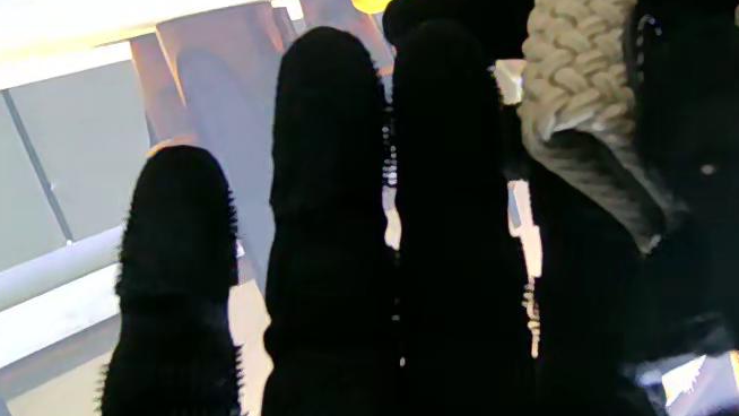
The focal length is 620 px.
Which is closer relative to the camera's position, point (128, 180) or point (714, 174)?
point (714, 174)

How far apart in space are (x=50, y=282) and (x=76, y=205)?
0.04m

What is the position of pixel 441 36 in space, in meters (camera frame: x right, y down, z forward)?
(0.012, -0.029, 0.101)

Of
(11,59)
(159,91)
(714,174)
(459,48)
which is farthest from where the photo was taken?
(159,91)

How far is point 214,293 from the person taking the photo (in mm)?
113

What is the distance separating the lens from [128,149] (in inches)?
14.50

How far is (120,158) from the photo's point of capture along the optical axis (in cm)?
36.6

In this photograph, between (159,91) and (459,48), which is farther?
(159,91)

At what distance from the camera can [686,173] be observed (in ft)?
0.24

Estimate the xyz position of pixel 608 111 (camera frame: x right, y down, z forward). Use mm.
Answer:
(37, -15, 92)

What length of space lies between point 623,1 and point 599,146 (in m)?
0.03

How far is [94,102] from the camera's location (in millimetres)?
359

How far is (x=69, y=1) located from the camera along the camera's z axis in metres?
0.35

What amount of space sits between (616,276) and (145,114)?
0.32 m

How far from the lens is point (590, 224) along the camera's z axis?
0.353 feet

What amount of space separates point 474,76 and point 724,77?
3.9 cm

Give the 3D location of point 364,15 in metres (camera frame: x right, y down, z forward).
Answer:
(-0.002, -0.142, 0.447)

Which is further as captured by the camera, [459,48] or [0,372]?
[0,372]

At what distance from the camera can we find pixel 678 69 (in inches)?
3.17

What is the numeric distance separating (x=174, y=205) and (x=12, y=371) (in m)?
0.28

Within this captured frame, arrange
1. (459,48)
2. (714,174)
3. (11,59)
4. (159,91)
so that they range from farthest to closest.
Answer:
1. (159,91)
2. (11,59)
3. (459,48)
4. (714,174)

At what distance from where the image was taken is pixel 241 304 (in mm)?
399
